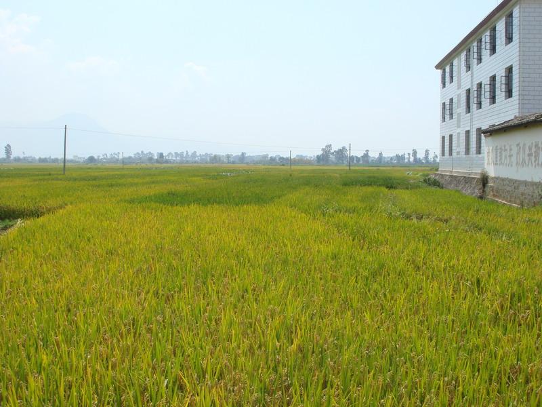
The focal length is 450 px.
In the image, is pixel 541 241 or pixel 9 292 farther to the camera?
pixel 541 241

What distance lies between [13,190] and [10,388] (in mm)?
15540

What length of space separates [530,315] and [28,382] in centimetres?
315

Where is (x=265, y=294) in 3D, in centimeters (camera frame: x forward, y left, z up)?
(350, 4, -70)

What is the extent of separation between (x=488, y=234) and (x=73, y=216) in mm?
7220

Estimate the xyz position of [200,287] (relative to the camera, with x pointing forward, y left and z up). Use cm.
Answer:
(378, 58, -69)

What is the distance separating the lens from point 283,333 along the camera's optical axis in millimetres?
2807

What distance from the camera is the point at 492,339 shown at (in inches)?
106

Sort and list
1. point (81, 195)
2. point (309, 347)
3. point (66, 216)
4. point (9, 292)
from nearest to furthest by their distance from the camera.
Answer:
1. point (309, 347)
2. point (9, 292)
3. point (66, 216)
4. point (81, 195)

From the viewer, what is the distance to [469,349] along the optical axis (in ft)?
8.57

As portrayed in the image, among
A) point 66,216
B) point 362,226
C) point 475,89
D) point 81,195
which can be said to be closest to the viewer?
point 362,226

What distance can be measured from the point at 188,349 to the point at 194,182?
19897mm

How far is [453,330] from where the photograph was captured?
2.99 m

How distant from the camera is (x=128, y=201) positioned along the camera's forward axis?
11938 mm

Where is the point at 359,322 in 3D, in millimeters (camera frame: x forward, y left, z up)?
(2955, -575, -773)

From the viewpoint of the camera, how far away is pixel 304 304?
11.0 ft

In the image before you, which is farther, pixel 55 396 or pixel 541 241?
pixel 541 241

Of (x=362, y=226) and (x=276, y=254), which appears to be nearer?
(x=276, y=254)

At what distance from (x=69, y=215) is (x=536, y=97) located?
57.5ft

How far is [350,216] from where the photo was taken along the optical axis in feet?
27.9

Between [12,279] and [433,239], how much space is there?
4.90m

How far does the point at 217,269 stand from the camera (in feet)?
14.5

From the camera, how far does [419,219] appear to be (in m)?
9.05
